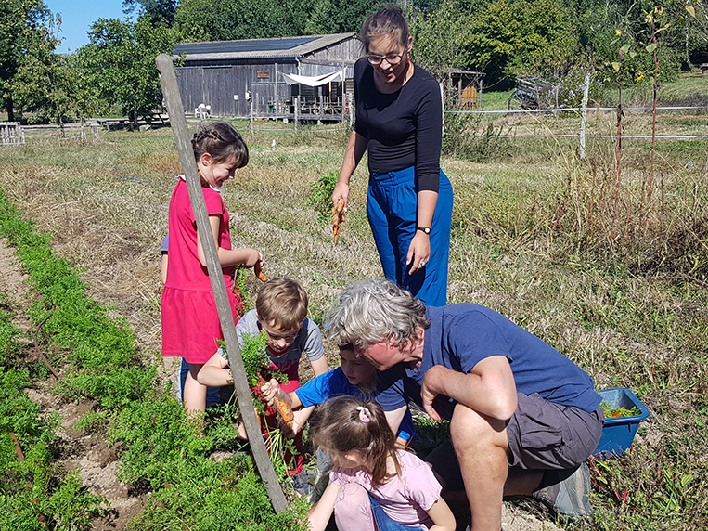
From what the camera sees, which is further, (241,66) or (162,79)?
(241,66)

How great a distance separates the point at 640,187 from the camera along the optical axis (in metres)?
6.04

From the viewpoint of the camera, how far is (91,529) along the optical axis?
2655 millimetres

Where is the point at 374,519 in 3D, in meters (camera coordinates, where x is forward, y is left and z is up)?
(2.38, -0.08, -0.95)

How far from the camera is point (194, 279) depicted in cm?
289

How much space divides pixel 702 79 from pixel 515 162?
2003 centimetres

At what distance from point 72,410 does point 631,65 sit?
4.93 m

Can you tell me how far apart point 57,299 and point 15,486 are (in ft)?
6.97

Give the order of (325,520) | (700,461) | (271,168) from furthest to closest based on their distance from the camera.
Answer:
(271,168), (700,461), (325,520)

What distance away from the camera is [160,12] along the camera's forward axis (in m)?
70.5

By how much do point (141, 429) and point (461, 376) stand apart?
4.78 ft

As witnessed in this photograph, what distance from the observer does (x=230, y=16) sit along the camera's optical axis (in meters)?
58.3

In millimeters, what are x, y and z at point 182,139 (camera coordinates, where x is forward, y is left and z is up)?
(1993, 532, 390)

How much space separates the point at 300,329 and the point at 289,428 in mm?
434

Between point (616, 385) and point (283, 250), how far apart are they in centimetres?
385

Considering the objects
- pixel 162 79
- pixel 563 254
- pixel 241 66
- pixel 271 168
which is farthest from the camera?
pixel 241 66

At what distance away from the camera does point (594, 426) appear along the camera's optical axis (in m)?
2.38

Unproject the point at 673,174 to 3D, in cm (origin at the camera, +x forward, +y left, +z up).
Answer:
(581, -293, 84)

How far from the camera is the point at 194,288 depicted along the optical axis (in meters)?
2.90

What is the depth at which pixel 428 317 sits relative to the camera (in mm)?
2402

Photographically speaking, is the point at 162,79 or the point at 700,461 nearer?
the point at 162,79

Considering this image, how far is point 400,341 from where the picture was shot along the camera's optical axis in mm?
2236

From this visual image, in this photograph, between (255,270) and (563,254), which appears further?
(563,254)
